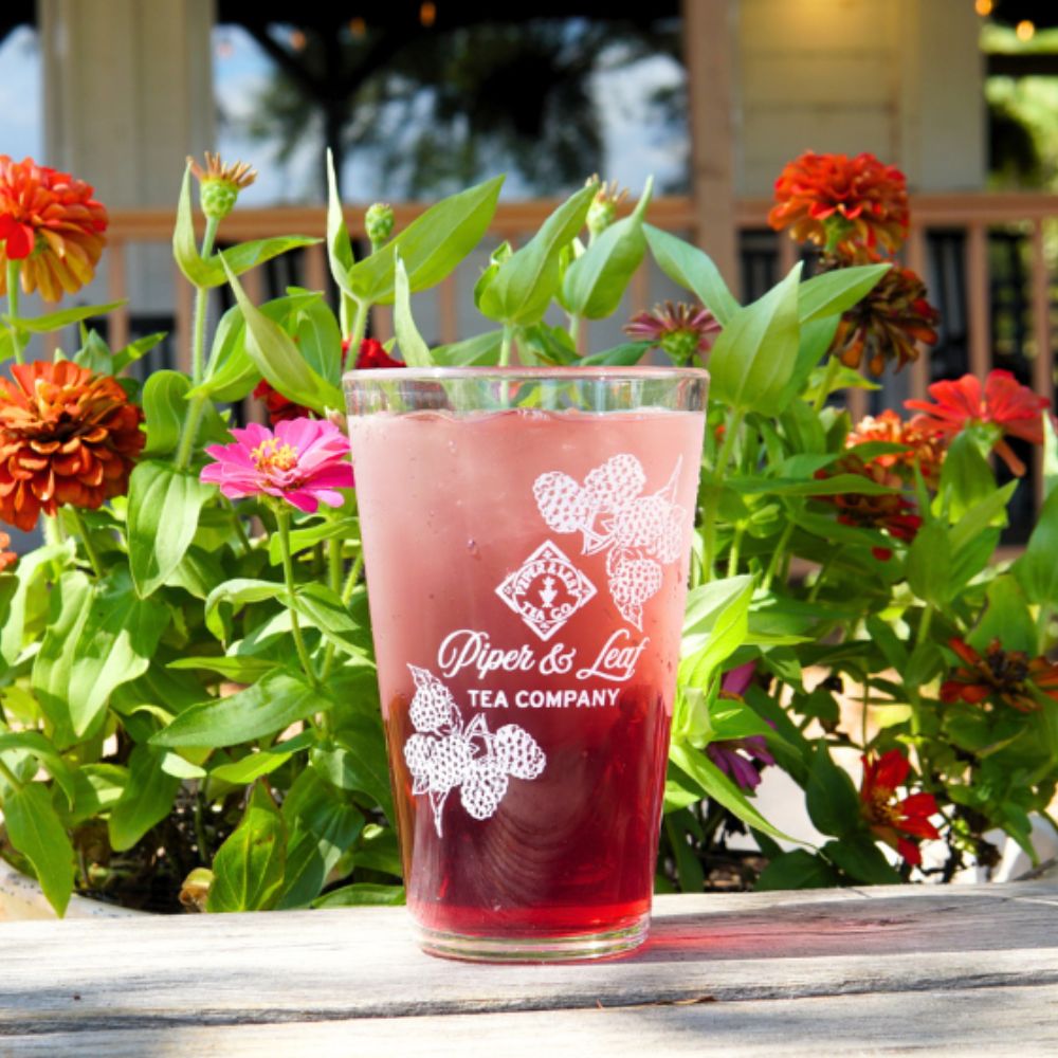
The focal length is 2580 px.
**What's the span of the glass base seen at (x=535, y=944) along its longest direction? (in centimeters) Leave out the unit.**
5.5

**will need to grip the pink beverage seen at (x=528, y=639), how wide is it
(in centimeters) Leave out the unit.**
7.4

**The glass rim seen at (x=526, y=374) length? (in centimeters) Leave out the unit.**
8.9

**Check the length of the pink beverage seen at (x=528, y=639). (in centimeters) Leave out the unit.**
14.4

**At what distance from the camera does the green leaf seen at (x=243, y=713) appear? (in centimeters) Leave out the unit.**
82.2

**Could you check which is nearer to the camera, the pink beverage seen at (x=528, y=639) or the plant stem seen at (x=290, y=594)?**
pink beverage

